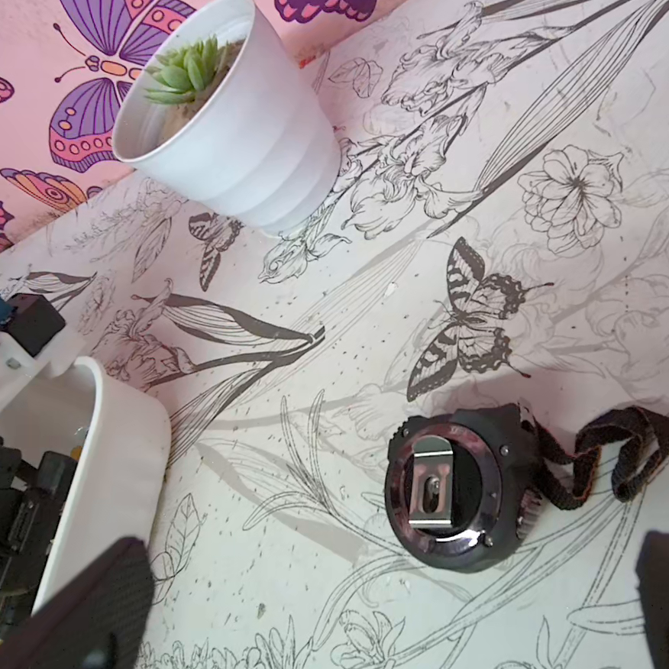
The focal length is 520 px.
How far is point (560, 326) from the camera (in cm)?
24.7
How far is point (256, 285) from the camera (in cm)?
38.9
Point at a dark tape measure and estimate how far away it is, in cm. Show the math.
Position in the image: (470, 478)
Opposite edges: (384, 500), (658, 468)
Size in the image = √((658 - 384)² + (500 - 468)²) = 276 px
Real size ≈ 10.9 cm
Depth = focal length · real size / size in the image = 520 · 10.9 / 276 = 20.5 cm
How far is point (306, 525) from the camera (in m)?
0.28
